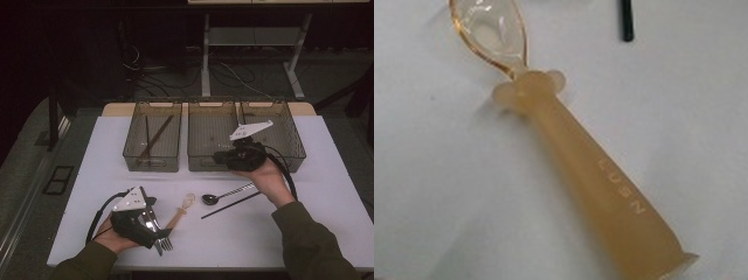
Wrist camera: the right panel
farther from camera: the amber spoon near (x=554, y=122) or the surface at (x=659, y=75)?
surface at (x=659, y=75)
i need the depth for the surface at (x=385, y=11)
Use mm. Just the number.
174
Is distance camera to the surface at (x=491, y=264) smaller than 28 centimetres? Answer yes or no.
Yes.
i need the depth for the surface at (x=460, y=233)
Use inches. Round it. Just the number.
5
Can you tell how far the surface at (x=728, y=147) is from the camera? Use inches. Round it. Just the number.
6
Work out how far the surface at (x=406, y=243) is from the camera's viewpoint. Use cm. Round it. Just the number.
13
